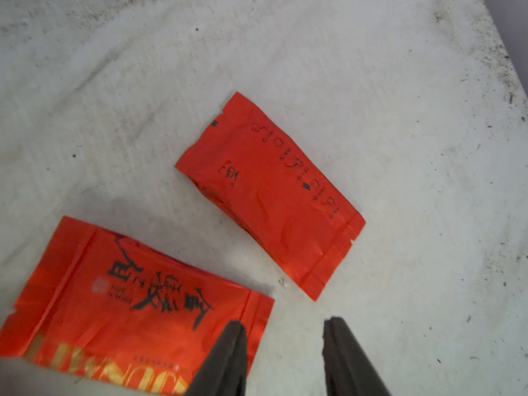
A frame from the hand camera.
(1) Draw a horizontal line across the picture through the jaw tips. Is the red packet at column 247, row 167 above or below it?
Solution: above
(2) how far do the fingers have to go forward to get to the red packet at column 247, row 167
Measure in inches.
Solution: about 3 inches
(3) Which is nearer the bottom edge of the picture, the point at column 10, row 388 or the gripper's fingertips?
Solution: the point at column 10, row 388
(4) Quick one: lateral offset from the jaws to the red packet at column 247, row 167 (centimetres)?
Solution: 2 centimetres to the left
